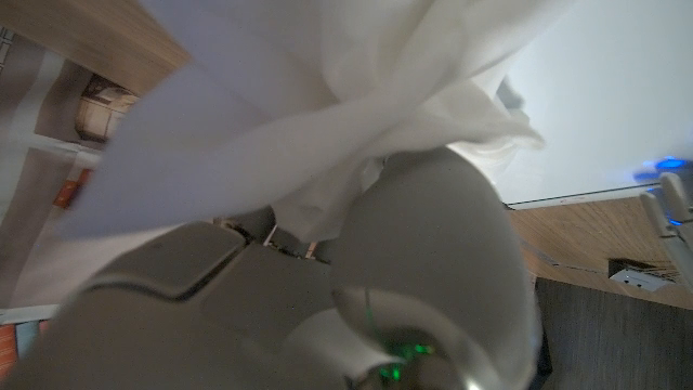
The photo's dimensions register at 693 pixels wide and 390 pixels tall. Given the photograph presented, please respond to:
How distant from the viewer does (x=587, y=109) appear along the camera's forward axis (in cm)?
12.5

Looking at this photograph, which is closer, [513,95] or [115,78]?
[513,95]

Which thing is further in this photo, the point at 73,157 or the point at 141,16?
the point at 73,157

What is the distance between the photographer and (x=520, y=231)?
0.35m

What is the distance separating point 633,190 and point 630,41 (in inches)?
5.17

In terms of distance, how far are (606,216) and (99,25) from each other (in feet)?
1.62

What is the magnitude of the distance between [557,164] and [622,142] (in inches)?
1.35

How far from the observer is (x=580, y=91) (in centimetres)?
11.7

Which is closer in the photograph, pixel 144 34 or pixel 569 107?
pixel 569 107

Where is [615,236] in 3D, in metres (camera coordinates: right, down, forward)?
(0.287, 0.033, 0.261)

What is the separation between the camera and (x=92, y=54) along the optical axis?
275mm

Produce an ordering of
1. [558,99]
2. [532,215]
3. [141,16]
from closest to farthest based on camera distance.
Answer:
1. [558,99]
2. [141,16]
3. [532,215]

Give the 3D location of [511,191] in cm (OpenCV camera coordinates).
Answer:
(14.9, -1.1, 22.3)

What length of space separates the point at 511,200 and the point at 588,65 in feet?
0.51

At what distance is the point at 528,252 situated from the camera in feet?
1.44

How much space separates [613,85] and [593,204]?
0.500 ft

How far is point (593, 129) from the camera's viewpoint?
0.443ft

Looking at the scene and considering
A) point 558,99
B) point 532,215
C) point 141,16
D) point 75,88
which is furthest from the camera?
point 75,88

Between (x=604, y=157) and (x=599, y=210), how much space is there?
0.345 feet

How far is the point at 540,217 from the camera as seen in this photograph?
27.8 centimetres

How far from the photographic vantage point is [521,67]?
11.6cm

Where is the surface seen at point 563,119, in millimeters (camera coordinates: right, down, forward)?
(119, -43, 135)

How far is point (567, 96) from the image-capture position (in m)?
0.12
